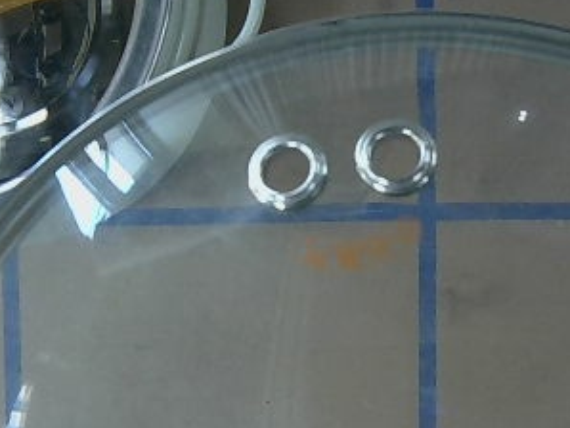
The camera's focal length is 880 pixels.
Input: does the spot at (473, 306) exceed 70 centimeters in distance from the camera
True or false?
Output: false
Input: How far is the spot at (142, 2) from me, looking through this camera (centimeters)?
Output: about 38.4 centimeters
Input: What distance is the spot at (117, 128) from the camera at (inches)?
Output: about 8.5 inches
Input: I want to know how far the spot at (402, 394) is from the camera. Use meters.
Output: about 0.501 meters
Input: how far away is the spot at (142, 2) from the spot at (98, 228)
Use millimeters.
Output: about 183 millimeters
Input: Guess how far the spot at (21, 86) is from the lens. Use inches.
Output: about 18.8 inches
